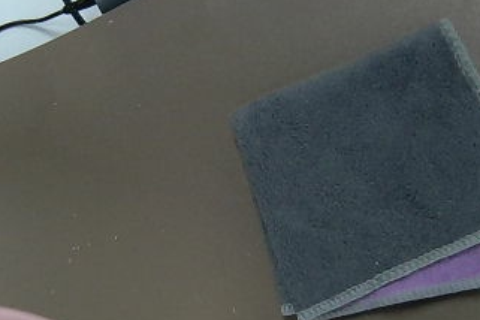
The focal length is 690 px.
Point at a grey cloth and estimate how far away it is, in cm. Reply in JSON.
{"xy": [386, 168], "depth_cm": 34.4}
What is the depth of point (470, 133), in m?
0.33
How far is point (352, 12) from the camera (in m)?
0.37
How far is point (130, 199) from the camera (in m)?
0.41
